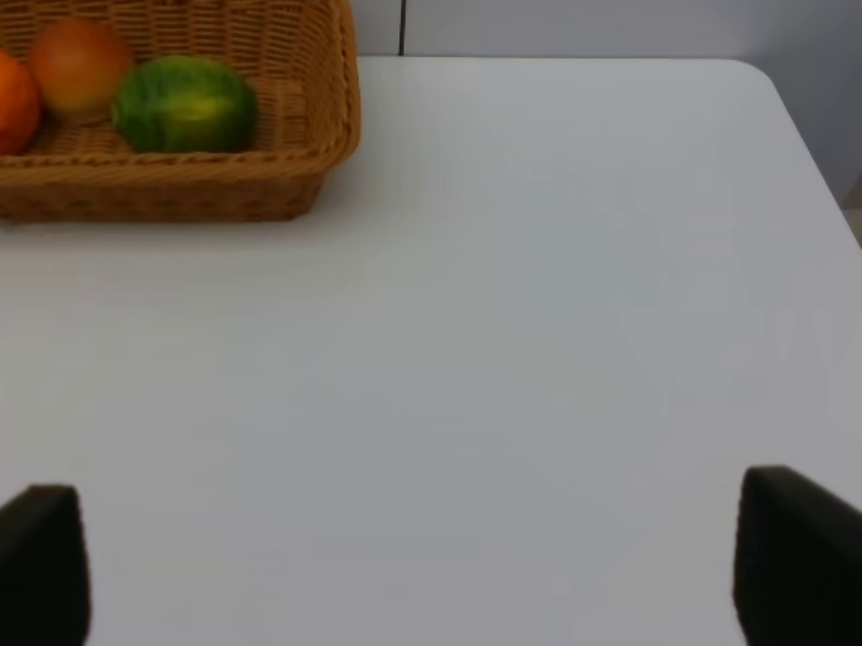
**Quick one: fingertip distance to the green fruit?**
approximately 440 mm

